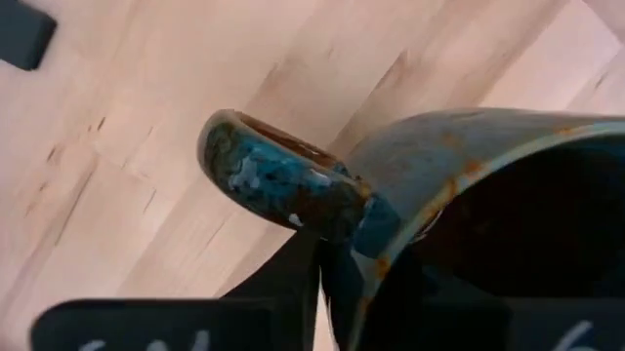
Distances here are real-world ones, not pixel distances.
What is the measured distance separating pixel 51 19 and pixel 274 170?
0.145 m

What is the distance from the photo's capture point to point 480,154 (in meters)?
0.063

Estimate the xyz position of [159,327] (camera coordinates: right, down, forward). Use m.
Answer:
(-0.017, 0.017, 0.036)

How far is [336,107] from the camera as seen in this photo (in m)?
0.158

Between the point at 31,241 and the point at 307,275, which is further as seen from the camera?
the point at 31,241

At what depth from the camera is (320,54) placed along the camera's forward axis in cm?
15.0

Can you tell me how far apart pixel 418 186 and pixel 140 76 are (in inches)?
5.35

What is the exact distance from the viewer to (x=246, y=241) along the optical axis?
0.566 feet

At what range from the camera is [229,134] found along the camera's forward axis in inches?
2.36

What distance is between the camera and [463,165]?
6.3 centimetres

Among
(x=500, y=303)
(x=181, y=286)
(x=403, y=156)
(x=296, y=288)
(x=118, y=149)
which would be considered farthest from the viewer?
(x=181, y=286)

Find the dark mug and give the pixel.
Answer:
(469, 195)

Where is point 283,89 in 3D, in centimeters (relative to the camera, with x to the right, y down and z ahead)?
(-1.3, -4.3, 15.3)

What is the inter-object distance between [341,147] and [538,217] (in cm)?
9.2

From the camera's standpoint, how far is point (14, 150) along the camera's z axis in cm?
14.7

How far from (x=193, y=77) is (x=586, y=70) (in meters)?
0.202

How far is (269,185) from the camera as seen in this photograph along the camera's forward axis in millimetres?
58

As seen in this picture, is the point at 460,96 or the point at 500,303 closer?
the point at 500,303
